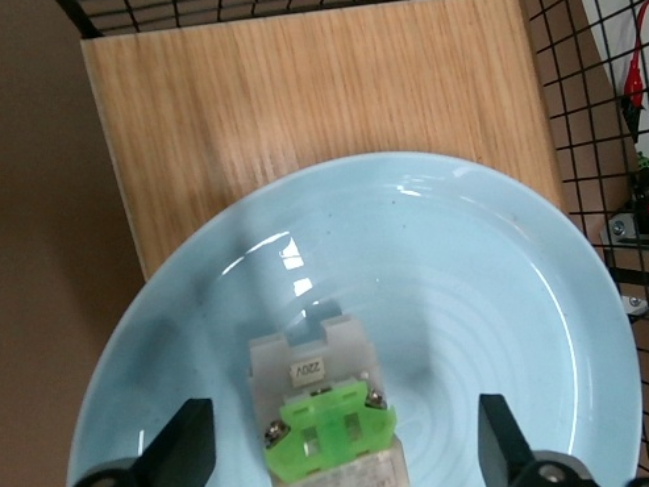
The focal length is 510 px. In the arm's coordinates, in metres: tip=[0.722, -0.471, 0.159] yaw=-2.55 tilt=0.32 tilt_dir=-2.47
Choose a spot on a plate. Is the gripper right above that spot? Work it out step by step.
Plate: at (474, 286)
Where the gripper would land: (348, 413)
Gap right in the picture: about 0.050 m
Gap up in the picture: about 0.035 m
Picture right, in the arm's axes = (cos(yaw), sin(yaw)) = (cos(-2.55), sin(-2.55)) = (-0.830, -0.558)
Picture up, in the arm's axes = (-sin(yaw), cos(yaw)) = (0.558, -0.830)
Move = gap right * picture right + gap up * picture up = 0.050 * (-0.830, -0.558) + 0.035 * (0.558, -0.830) = (-0.022, -0.057) m
New position = tip + move = (0.722, -0.471) + (-0.022, -0.057) = (0.700, -0.528) m
Distance to move = sqrt((-0.022)^2 + (-0.057)^2) = 0.061 m
Lined up (within 0.02 m)? 0.061 >= 0.02, so no
